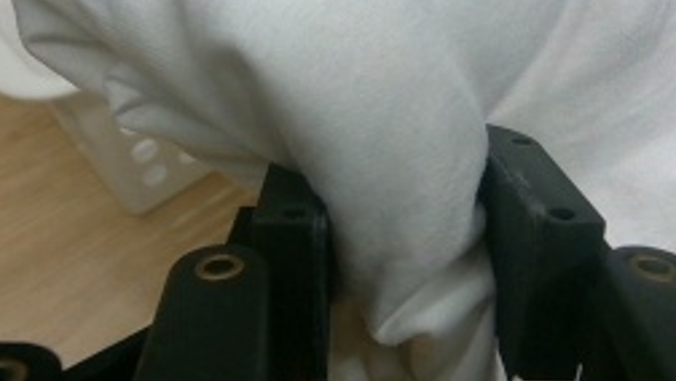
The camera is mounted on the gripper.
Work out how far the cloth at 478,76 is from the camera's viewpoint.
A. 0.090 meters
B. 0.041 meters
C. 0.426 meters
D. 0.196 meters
A
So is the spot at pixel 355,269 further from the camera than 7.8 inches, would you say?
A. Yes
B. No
B
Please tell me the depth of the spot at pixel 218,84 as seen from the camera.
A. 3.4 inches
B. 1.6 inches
A
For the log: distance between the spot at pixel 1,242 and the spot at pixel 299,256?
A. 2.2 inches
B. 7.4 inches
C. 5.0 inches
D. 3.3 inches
B
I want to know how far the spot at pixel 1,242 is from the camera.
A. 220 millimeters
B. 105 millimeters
A
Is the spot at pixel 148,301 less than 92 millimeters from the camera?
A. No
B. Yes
A
